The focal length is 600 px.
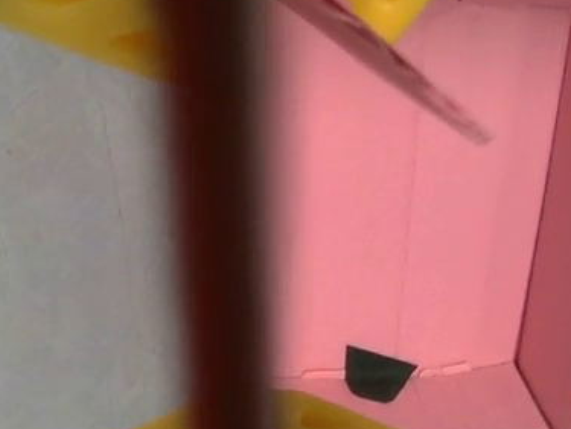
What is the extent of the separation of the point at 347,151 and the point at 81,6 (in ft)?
0.419

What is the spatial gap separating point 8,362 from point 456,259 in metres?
0.268

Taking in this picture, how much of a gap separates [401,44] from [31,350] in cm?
27.4

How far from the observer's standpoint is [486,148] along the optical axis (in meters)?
0.196

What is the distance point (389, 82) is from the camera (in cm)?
18.4

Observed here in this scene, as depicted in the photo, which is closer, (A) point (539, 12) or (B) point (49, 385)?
(A) point (539, 12)

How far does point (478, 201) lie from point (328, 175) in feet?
0.171

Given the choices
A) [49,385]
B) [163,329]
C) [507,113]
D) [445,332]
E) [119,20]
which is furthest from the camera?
[49,385]

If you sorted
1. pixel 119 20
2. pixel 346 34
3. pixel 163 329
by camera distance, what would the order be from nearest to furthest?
pixel 119 20 → pixel 346 34 → pixel 163 329

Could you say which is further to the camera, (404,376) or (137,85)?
(137,85)

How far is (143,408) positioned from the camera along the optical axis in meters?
0.320

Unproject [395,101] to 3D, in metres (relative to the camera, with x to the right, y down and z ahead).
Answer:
(0.034, -0.035, 0.187)

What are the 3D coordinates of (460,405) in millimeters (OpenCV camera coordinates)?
(61, 66, 212)

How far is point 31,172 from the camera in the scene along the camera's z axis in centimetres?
33.5

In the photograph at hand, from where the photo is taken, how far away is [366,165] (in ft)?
0.633

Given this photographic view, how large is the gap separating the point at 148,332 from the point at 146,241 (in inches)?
1.92

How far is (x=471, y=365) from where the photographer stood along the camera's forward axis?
224mm

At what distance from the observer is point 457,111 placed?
0.190m

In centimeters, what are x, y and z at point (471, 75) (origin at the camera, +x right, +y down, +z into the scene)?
(5.7, -4.3, 18.5)

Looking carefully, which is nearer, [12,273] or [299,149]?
[299,149]

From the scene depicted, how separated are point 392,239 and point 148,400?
7.23 inches

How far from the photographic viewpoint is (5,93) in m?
0.338

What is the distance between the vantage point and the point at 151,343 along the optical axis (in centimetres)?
31.8
